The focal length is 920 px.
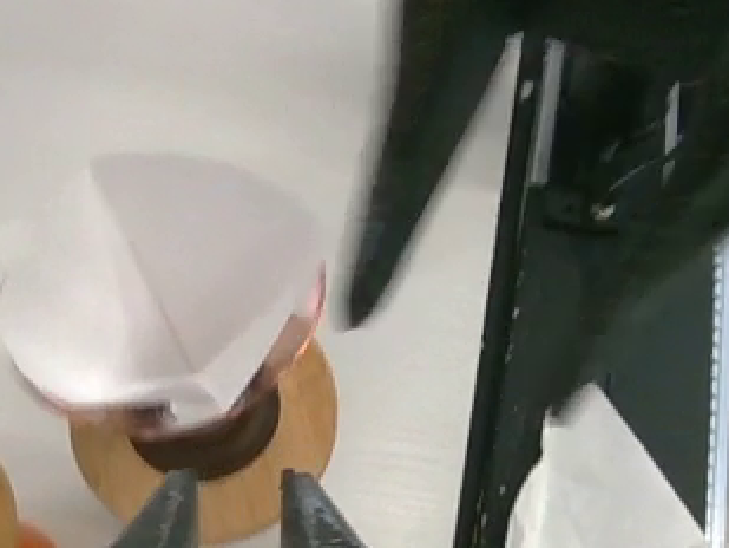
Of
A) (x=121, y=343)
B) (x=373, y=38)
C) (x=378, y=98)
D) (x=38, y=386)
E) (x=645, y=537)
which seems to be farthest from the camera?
(x=373, y=38)

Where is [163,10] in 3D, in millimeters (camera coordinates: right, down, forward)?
(-158, -204, 730)

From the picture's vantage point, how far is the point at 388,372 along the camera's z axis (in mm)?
570

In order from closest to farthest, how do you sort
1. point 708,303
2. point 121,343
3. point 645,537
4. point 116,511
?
point 121,343
point 116,511
point 645,537
point 708,303

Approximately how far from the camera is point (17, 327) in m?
0.31

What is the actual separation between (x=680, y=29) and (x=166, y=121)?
0.53m

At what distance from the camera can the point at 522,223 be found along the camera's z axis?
2.049ft

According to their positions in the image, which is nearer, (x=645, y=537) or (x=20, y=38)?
(x=645, y=537)

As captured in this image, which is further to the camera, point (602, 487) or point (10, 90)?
point (10, 90)

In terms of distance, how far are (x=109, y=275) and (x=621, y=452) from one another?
32.6 centimetres

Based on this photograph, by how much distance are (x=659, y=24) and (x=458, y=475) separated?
38.3cm

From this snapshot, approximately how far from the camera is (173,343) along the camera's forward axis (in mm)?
370

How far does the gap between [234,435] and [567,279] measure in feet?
0.96

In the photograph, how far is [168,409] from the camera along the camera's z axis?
29.6 centimetres

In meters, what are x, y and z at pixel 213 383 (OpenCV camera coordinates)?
(-0.050, 0.036, 0.302)

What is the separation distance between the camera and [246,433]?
380 mm

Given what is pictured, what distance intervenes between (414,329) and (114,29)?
1.130 ft

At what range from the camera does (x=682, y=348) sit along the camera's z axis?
1.884 feet

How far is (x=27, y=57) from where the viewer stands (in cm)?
70.6

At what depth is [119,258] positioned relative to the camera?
34.5 cm

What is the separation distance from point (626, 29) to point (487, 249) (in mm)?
426

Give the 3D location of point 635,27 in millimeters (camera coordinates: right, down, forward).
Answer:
(52, -47, 193)

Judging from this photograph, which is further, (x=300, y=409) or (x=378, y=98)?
(x=378, y=98)
